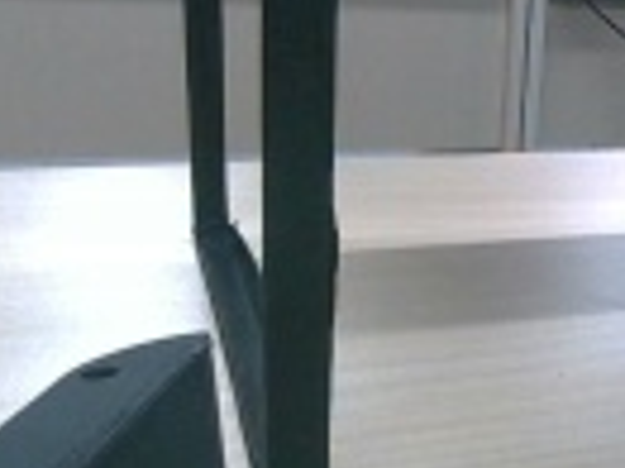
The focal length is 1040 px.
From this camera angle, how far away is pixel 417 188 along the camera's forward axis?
0.55 meters

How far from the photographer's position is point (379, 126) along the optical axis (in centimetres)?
160.1

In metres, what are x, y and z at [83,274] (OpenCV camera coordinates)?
(-0.083, 0.016, 0.429)

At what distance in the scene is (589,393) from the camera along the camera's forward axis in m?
0.32

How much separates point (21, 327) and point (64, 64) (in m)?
1.18

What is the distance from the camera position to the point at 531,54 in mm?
1584

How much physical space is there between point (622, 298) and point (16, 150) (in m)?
1.25

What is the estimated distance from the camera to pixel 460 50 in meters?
1.59

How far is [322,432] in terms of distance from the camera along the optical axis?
0.24 m

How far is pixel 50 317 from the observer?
388 mm

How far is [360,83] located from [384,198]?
1059mm

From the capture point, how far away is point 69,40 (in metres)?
1.50

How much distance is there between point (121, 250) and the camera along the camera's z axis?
452mm

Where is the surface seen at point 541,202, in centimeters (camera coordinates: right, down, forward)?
(11.7, -1.6, 52.6)

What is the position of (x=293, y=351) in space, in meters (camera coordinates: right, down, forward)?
(-0.003, 0.025, 0.228)
